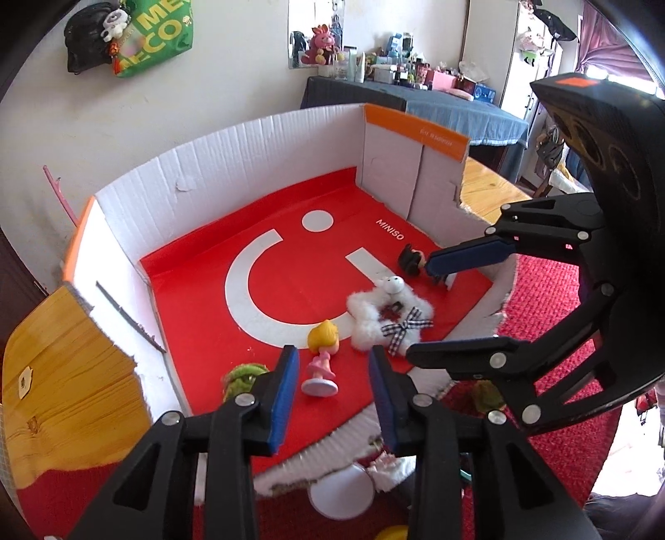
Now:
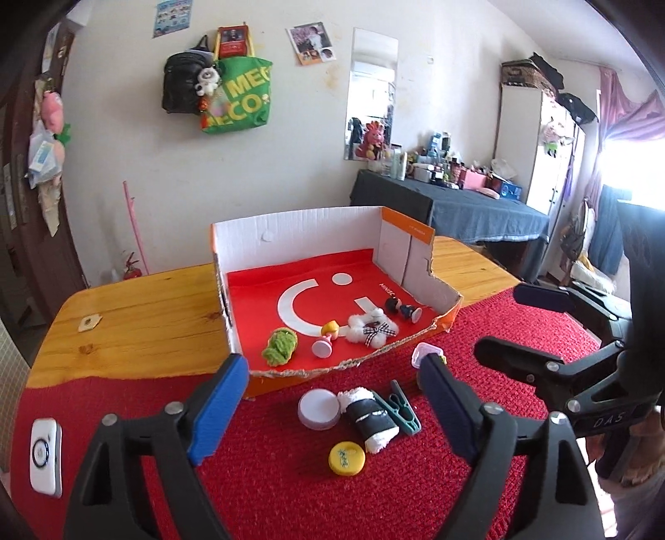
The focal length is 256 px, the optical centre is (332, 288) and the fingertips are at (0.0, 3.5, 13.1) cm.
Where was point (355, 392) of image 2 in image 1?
[398, 466]
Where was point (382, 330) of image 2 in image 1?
[413, 324]
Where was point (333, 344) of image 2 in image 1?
[334, 365]
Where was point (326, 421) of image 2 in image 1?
[358, 514]
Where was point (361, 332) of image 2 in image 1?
[379, 334]
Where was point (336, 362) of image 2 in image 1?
[348, 403]
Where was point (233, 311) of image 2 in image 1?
[161, 322]
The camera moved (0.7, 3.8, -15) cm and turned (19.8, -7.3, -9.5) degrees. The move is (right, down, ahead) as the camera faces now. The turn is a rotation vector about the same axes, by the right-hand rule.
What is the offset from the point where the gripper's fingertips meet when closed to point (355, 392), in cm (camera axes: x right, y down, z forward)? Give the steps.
Same point in image 1: (398, 466)
Lens distortion: too large to triangulate
Depth ≈ 21.7 cm
Right of the camera ≈ 2.1 cm
Down from the camera ≈ 9.4 cm
Offset = (right, down, depth) - fingertips = (2.1, 9.4, 21.7) - (0.0, 3.5, 13.1) = (2.1, 5.9, 8.6) cm
Between the fingers? no
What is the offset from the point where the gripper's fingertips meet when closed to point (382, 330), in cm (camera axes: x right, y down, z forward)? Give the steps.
Same point in image 1: (413, 324)
Lens distortion: small
With the camera's turn undone = (413, 324) rotated by (-19.8, 7.3, 9.5) degrees = (448, 447)
Shift in y = 447 - 330 = 117 px
Pixels from centre = 447 - 288 = 159 px
Depth = (focal length · move down - pixels from centre · move ahead) / shift = (256 · 3.8 - 159 · (-15)) / 117 = (972.8 - (-2385)) / 117 = 3357.8 / 117 = 28.7 cm
Right of the camera ≈ 5.7 cm
Down from the camera ≈ 4.9 cm
Offset = (right, down, depth) - fingertips = (5.7, 4.9, 28.7) - (0.0, 3.5, 13.1) = (5.7, 1.4, 15.6) cm
Between the fingers? no
